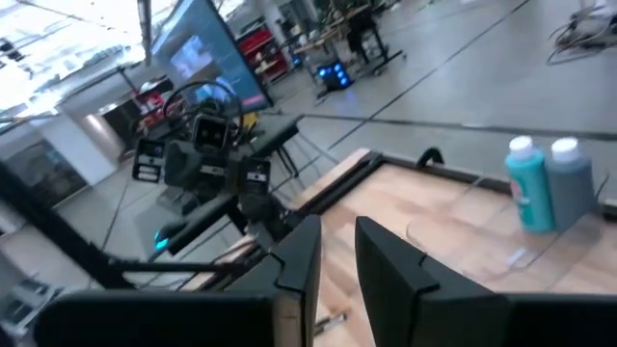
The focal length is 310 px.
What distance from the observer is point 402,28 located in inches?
241.84

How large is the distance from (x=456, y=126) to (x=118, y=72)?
16.330 feet

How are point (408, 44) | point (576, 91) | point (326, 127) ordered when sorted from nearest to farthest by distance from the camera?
point (576, 91), point (326, 127), point (408, 44)

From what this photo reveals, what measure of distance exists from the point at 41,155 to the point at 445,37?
6609 mm

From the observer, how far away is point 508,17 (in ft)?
13.840

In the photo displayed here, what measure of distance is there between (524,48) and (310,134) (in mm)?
2546

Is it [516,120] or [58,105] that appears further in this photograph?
[58,105]

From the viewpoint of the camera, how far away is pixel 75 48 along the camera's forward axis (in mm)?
4576

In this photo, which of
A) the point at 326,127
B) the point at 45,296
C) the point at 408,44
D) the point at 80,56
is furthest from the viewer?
the point at 408,44

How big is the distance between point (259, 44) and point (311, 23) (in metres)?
1.015

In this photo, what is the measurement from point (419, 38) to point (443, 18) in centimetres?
71.6

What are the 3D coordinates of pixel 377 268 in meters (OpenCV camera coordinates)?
(0.018, 0.024, 0.081)

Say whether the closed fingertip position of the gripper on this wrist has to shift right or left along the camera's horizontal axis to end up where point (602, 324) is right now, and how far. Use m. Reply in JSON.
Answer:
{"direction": "right", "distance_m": 0.022}

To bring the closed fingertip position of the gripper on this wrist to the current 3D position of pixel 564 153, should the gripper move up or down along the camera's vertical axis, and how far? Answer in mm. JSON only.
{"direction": "up", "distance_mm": 47}

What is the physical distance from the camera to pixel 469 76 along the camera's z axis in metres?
3.324

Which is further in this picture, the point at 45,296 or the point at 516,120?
the point at 45,296

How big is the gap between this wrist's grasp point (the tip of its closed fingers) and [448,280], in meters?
0.050

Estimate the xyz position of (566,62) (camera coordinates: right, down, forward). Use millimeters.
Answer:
(2182, -957, 2625)

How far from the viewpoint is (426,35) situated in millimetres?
5379

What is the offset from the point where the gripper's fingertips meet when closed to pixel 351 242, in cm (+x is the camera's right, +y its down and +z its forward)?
(8.8, 13.6, 61.1)

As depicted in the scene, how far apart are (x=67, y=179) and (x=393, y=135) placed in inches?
205.60

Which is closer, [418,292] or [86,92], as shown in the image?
[418,292]

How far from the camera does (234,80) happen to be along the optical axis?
1.082 meters

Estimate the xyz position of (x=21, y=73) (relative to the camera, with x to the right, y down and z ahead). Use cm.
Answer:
(-411.2, -145.7, 446.0)

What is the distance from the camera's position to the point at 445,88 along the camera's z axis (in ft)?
11.065

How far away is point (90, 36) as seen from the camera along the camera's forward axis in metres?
4.597

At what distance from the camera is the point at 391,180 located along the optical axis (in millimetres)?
850
